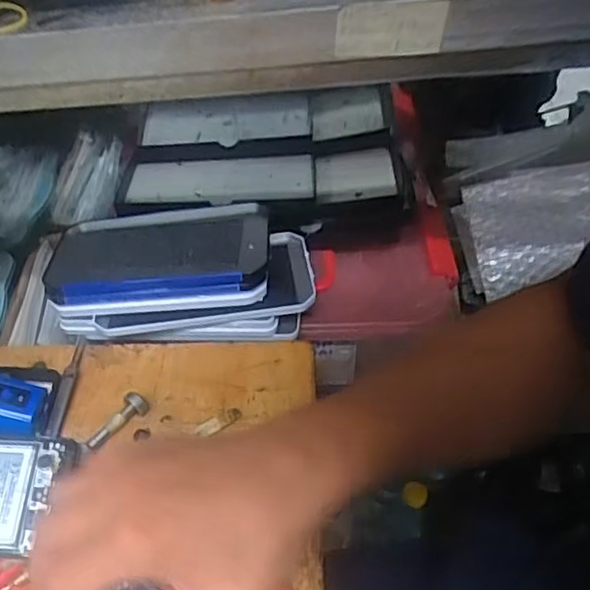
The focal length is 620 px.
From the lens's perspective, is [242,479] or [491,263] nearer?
[242,479]

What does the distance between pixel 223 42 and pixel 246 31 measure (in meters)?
0.012

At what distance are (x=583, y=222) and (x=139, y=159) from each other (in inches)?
16.19

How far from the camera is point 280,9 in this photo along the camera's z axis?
0.985 ft

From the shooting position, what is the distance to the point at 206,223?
0.506 m

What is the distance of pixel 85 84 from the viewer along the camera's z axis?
0.317 m

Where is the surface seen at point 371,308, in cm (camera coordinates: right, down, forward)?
(6.0, 1.3, 51.6)

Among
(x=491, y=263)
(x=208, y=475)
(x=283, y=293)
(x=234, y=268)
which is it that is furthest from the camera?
(x=491, y=263)

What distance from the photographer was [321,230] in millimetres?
546

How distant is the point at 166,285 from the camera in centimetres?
45.3

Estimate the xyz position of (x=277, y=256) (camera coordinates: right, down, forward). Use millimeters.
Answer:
(-17, -31, 529)

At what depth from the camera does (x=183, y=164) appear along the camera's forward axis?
60.3cm

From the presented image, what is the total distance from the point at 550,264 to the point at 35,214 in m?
0.536

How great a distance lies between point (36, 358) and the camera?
1.471 ft

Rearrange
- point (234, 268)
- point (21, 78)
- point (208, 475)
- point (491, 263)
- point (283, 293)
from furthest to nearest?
point (491, 263), point (283, 293), point (234, 268), point (21, 78), point (208, 475)

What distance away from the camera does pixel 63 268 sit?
0.466 metres

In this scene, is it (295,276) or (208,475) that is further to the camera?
(295,276)

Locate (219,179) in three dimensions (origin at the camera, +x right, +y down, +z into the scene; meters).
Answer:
(-0.074, -0.107, 0.591)

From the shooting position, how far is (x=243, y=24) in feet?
0.991

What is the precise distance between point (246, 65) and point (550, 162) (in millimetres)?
405

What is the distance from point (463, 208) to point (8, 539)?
48.5 cm
